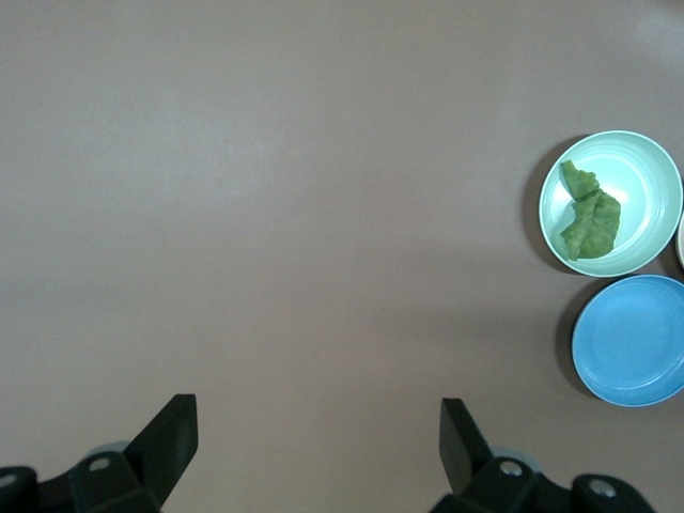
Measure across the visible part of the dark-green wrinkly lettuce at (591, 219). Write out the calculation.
Physical span ≈ 11.8 cm
Edges: (591, 172), (591, 258)
Span in the image = 258 - 172 = 86 px
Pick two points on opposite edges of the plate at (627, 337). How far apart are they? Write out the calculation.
Physical span ≈ 19.0 cm
Edges: (627, 278), (627, 405)
Span in the image = 405 - 278 = 127 px
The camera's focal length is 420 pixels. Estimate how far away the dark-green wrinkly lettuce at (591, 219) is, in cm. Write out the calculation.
Depth = focal length × physical span / span in the image = 420 × 11.8 / 86 = 57.6 cm
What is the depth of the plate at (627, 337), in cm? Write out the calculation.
Depth = focal length × physical span / span in the image = 420 × 19.0 / 127 = 62.8 cm
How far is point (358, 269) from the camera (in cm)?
59.0
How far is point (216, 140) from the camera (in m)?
0.560
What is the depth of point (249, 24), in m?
0.540
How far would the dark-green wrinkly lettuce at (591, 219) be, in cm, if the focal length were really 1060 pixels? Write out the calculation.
Depth = focal length × physical span / span in the image = 1060 × 11.8 / 86 = 145.4 cm
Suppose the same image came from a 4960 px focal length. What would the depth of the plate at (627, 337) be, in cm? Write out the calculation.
Depth = focal length × physical span / span in the image = 4960 × 19.0 / 127 = 742.0 cm
